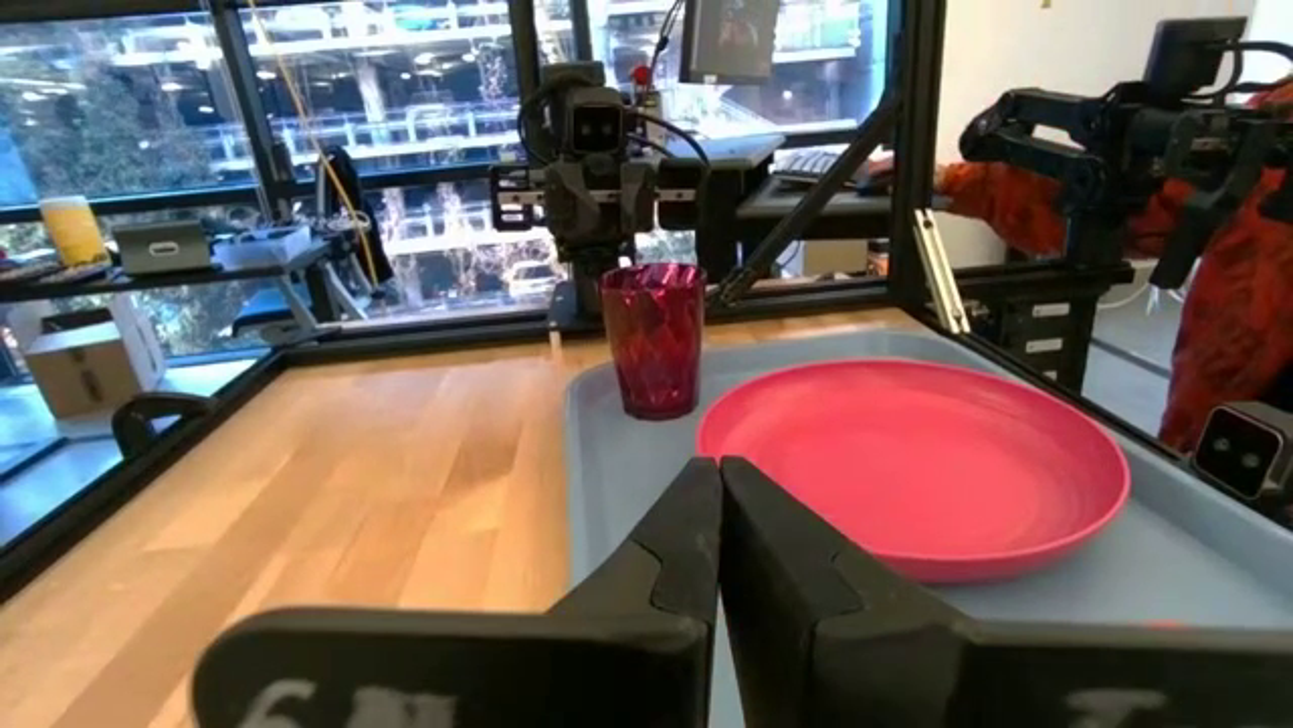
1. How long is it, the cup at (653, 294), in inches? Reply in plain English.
The physical length of the cup at (653, 294) comes to roughly 5.1 in.
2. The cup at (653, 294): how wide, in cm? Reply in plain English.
The width across the cup at (653, 294) works out to 7.4 cm.
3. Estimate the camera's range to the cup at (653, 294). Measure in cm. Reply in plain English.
In camera coordinates, the cup at (653, 294) has a depth of 50.7 cm.
